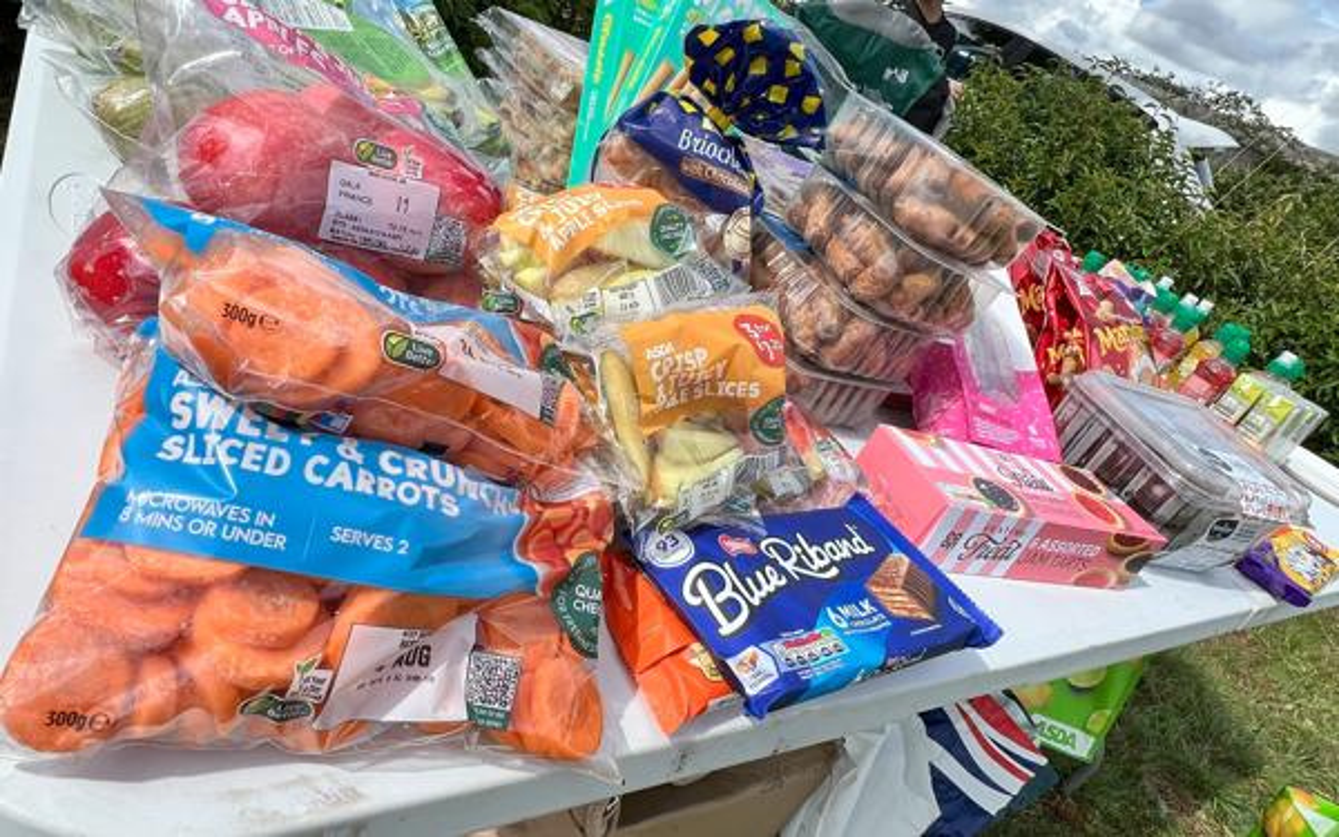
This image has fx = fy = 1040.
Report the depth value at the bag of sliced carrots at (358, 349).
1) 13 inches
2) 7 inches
1)
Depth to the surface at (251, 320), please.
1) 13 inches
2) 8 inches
1)
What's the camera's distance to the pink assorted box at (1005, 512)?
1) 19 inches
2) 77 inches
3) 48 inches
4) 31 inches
1)
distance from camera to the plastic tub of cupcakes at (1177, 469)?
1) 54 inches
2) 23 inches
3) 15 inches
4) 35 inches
2)
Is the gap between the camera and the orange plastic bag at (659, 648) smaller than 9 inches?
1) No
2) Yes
1)
